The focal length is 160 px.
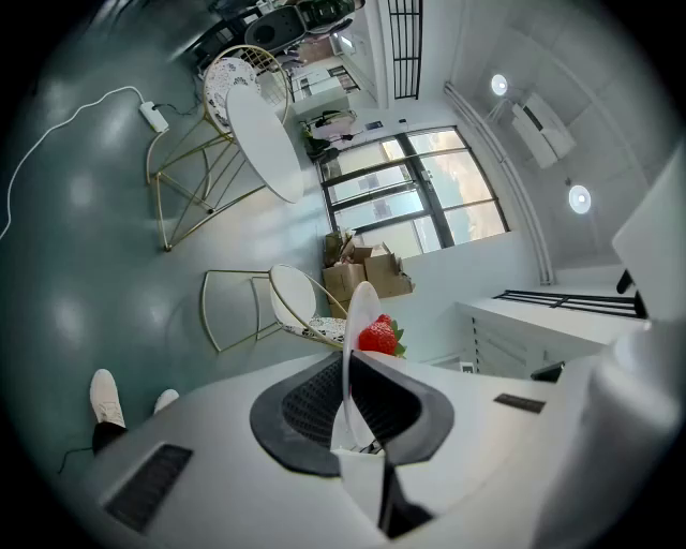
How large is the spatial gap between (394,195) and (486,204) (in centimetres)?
253.6

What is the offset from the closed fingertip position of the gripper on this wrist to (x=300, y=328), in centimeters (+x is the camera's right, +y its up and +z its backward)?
(-17.1, -14.7, -45.1)

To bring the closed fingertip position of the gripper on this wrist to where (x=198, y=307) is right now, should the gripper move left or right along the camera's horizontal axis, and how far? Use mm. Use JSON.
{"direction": "left", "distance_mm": 787}

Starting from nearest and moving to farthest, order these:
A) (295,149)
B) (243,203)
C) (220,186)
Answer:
(220,186) → (243,203) → (295,149)

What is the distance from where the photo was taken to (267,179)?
415mm

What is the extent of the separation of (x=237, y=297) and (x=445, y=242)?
13.670 feet

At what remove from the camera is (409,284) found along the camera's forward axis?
2890 mm

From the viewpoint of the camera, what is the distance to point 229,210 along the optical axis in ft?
3.388

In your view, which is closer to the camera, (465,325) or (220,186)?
(220,186)

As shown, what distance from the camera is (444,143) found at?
360.9 cm

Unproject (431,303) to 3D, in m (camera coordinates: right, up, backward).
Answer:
(1.845, -0.655, -3.220)

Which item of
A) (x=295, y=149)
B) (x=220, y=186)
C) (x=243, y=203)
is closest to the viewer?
(x=220, y=186)

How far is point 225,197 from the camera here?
100.1 cm

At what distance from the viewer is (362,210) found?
4.002 meters

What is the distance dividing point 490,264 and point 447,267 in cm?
110.1

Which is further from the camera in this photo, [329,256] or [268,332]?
[329,256]

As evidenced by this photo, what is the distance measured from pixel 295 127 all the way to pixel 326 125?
869 mm

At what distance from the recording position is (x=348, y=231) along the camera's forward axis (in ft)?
11.256

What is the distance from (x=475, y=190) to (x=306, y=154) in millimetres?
4566

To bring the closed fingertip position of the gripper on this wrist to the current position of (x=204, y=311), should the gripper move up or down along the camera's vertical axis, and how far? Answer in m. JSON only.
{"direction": "down", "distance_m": 0.152}

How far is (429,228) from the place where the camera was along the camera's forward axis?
3672mm

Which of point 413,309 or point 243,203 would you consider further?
point 413,309

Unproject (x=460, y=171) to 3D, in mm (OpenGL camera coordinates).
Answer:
(3180, 2851, -3494)

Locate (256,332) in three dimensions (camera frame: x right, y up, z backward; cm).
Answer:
(-59.2, -39.6, -96.7)

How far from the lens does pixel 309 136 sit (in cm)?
349.4

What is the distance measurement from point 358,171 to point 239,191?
3742mm

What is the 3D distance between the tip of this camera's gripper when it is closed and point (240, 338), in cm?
110.6
